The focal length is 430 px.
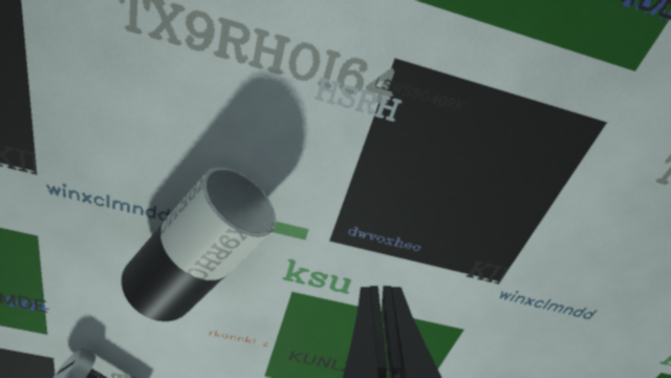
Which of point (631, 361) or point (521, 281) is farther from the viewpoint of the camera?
point (631, 361)

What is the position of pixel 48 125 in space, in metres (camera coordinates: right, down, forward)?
(-0.110, -0.024, 0.165)

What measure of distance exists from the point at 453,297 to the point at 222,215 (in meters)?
0.122

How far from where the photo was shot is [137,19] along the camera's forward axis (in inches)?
5.69

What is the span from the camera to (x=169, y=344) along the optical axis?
23.2 centimetres

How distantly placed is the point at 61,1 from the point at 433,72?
12.7cm

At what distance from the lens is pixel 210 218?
0.487ft

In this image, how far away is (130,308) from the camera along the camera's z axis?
0.218 m

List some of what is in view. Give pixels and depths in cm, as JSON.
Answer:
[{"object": "battery", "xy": [197, 245], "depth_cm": 15.3}]

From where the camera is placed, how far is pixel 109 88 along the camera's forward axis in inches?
6.19

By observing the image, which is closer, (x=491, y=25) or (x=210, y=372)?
(x=491, y=25)

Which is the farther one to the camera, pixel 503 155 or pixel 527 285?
pixel 527 285

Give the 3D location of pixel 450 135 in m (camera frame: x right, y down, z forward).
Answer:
(0.044, -0.020, 0.165)

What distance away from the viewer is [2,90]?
0.520 ft

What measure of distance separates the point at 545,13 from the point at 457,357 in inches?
6.86

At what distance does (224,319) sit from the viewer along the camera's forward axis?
22.1cm

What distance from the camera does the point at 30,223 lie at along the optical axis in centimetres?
19.0

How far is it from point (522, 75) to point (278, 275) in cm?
13.4
